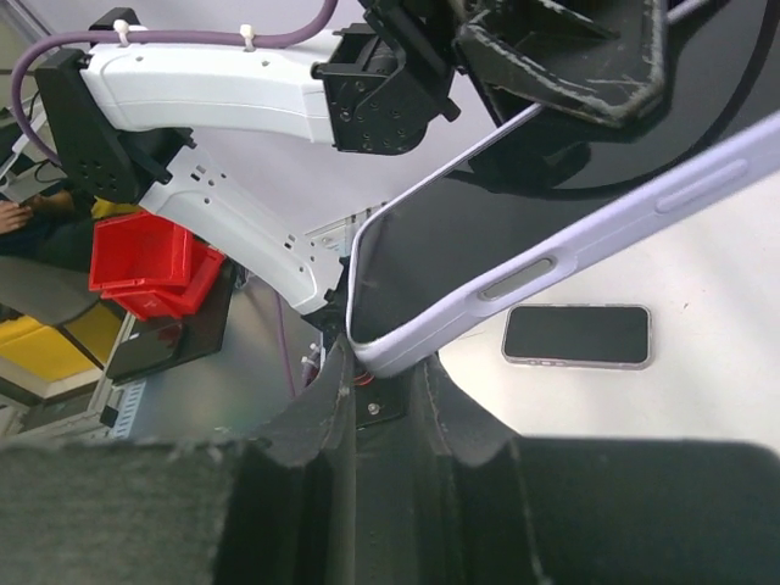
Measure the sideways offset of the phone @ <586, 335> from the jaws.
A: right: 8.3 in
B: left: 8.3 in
A
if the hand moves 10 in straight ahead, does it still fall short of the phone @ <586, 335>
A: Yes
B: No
B
